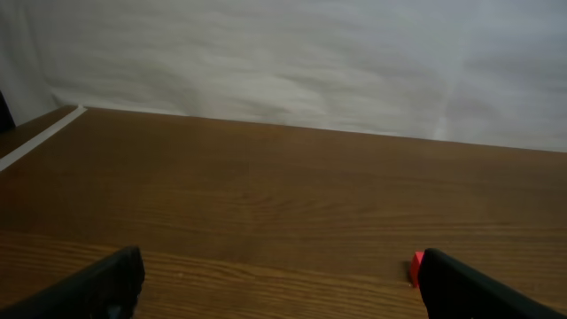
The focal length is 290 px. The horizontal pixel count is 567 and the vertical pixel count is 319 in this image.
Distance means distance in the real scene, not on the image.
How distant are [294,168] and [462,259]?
267mm

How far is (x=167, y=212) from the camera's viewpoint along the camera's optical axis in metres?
0.38

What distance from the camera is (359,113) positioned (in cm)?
62.6

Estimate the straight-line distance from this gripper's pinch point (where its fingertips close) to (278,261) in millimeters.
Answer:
235

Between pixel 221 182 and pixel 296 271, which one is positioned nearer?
pixel 296 271

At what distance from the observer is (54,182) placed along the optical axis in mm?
428

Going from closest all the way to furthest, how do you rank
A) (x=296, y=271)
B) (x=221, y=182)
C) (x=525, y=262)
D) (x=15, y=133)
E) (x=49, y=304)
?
(x=49, y=304)
(x=296, y=271)
(x=525, y=262)
(x=221, y=182)
(x=15, y=133)

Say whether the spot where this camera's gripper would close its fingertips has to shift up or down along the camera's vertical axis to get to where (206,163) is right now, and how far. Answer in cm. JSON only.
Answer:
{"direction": "up", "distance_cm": 3.0}

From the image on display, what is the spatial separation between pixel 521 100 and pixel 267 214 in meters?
0.57

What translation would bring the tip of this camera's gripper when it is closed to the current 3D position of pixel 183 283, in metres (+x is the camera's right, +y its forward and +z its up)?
(-0.095, 0.193, -0.089)

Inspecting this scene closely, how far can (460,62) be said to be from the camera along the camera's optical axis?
0.55 m

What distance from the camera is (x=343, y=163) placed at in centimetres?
51.7

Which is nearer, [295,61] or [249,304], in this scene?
[249,304]

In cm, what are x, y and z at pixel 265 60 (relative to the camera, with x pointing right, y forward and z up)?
(-2.5, 59.7, 20.7)

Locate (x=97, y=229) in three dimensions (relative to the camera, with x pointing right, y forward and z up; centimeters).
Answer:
(-22.0, 34.8, -8.5)

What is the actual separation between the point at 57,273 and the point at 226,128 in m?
0.40

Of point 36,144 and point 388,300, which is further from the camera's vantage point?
point 36,144

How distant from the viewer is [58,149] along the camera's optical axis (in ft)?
1.69

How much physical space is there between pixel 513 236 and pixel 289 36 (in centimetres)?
48.8

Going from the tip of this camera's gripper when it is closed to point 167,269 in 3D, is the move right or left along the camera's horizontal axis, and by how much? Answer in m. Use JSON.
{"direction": "left", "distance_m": 0.116}

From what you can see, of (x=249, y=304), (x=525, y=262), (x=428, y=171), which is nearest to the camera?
(x=249, y=304)

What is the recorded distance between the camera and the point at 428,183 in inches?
18.62

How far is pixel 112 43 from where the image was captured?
61.7cm

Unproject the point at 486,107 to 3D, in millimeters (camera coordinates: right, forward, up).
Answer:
(429, 583, 108)

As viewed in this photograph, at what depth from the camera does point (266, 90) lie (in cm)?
62.8

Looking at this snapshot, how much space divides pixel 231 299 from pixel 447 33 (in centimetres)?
57.5

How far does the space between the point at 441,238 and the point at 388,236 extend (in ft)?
0.23
